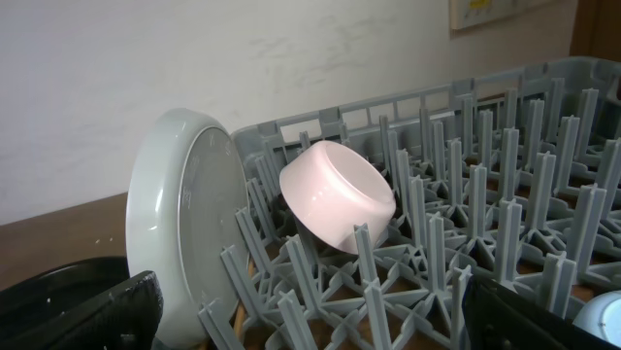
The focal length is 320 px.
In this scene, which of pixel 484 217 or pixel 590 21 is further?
pixel 590 21

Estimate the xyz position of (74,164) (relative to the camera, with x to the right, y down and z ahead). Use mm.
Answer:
(-458, -18, 612)

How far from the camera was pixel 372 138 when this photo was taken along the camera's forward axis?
0.47 meters

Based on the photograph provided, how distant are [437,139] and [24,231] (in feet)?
2.46

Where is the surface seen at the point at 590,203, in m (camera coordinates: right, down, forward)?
(0.197, 0.021, 0.217)

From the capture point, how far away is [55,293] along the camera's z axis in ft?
1.31

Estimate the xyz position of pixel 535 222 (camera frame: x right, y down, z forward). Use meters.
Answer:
(0.213, 0.045, 0.293)

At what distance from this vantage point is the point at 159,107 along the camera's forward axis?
23.03 inches

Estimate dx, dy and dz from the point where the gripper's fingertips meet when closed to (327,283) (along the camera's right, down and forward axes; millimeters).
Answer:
(19, 71, 210)

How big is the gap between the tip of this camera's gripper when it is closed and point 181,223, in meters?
0.16

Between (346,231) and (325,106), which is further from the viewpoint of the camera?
(325,106)

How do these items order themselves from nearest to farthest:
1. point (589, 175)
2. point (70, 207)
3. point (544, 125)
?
point (589, 175) → point (544, 125) → point (70, 207)

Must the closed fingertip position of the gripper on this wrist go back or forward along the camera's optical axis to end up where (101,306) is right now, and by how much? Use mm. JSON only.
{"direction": "back", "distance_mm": 25}

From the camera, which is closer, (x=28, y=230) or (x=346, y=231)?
(x=346, y=231)

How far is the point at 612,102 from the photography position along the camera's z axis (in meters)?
0.37

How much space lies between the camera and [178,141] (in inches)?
9.23

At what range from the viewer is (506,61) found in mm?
605

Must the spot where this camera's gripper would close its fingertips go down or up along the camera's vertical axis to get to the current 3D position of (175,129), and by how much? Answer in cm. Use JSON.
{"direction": "up", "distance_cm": 6.9}

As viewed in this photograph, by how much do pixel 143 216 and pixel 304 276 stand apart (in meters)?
0.13

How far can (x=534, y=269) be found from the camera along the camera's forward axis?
0.27 m

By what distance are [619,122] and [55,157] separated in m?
0.89

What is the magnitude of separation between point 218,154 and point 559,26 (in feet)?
2.22

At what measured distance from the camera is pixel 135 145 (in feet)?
2.00

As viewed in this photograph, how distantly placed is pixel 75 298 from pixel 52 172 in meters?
0.34

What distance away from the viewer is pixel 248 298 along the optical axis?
0.28 meters

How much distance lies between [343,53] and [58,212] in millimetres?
655

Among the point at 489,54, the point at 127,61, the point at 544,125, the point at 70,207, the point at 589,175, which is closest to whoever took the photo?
the point at 589,175
